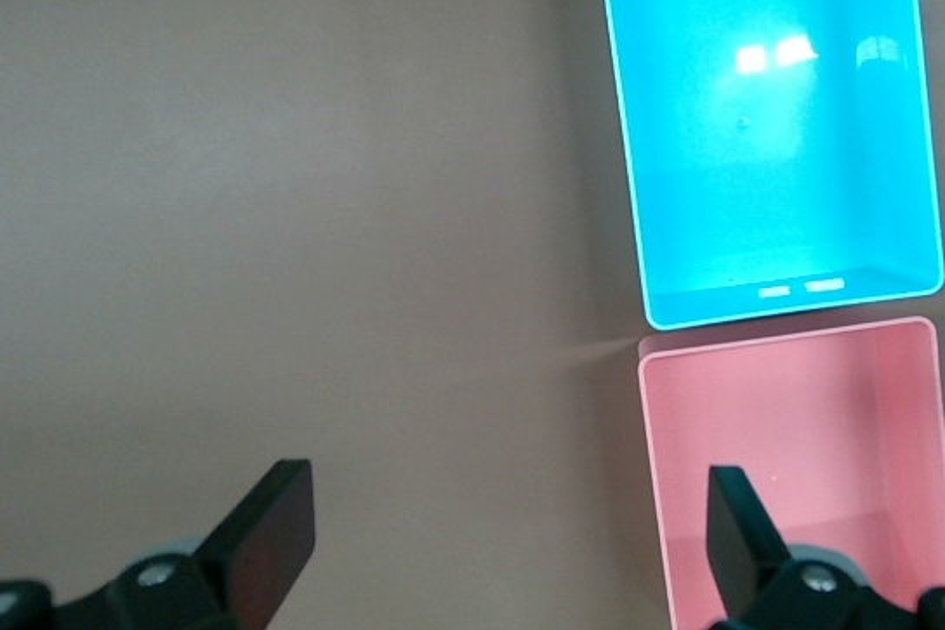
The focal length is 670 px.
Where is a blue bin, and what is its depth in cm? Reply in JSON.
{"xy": [766, 37], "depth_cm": 62.4}
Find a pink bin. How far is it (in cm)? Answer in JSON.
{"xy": [827, 415], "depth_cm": 63.7}
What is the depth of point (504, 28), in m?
0.62
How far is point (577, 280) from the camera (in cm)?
63.6
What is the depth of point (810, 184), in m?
0.63
